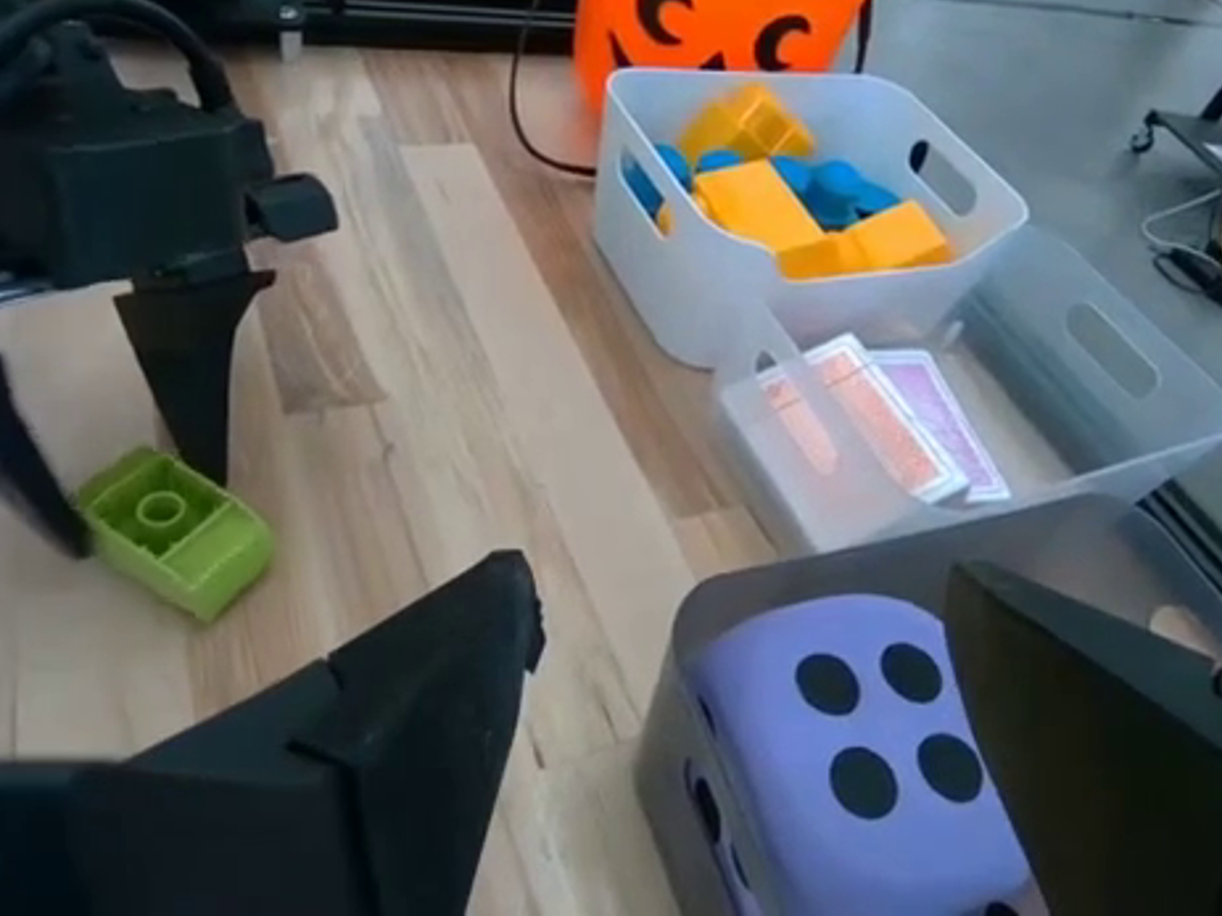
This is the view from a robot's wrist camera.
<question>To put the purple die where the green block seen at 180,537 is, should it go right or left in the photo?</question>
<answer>left</answer>
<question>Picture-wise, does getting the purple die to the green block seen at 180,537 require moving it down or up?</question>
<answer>up</answer>
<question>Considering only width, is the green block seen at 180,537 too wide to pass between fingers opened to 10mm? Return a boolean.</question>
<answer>True</answer>
